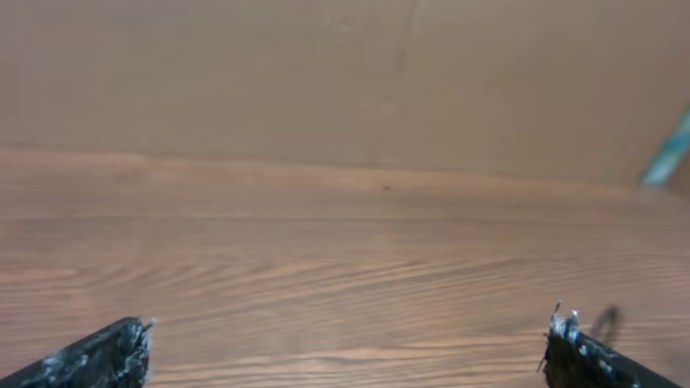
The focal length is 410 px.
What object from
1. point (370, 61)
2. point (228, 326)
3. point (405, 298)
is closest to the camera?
point (228, 326)

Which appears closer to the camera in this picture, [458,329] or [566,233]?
[458,329]

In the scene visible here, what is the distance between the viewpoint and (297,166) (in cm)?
67.0

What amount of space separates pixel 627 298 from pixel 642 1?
52.4cm

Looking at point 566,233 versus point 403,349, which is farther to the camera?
point 566,233

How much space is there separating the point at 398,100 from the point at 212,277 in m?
0.419

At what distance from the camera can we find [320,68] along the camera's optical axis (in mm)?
619

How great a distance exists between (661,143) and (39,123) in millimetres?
1183

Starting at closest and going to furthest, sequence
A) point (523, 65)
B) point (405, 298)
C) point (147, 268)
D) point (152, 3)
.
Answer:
point (147, 268) → point (405, 298) → point (152, 3) → point (523, 65)

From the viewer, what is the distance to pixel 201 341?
353mm

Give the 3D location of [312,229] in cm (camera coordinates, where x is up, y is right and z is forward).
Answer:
(-4.5, -4.1, 52.7)

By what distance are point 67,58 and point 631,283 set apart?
32.06 inches

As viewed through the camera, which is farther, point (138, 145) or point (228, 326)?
point (138, 145)

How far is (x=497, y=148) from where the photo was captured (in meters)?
0.788

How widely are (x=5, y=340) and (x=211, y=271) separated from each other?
0.555 feet

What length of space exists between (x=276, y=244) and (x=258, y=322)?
121mm

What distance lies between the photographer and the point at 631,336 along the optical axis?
468 millimetres

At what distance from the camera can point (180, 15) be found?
53.5 centimetres

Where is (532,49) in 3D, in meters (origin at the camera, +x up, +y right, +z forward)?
(0.247, 0.322, 0.697)

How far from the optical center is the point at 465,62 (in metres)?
0.677

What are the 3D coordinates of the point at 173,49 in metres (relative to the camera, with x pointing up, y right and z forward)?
(0.193, -0.229, 0.553)

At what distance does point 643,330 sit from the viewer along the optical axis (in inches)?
18.98

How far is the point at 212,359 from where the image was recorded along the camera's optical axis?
340mm
